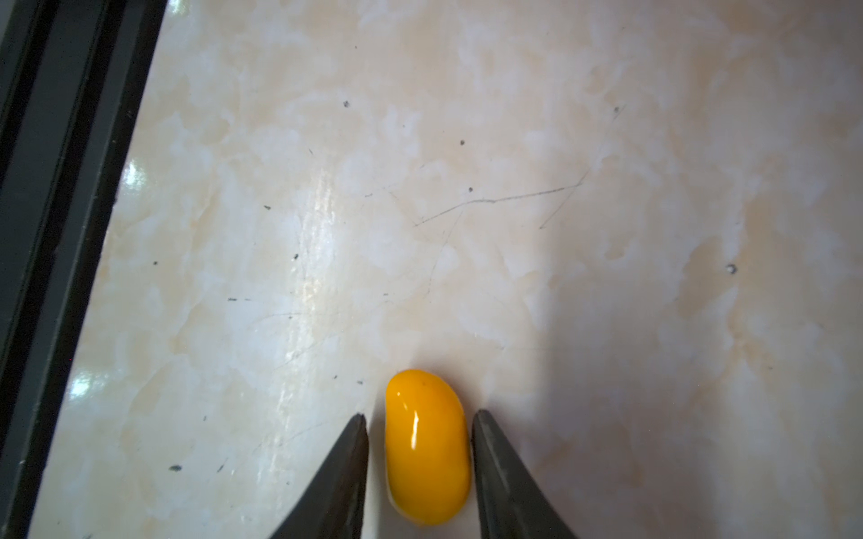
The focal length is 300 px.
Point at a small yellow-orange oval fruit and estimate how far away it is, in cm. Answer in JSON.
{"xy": [427, 442], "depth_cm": 8.4}
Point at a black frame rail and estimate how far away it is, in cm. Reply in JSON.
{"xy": [76, 49], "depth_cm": 12.6}
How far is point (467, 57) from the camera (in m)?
0.12
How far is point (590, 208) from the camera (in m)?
0.11
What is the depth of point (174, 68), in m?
0.12
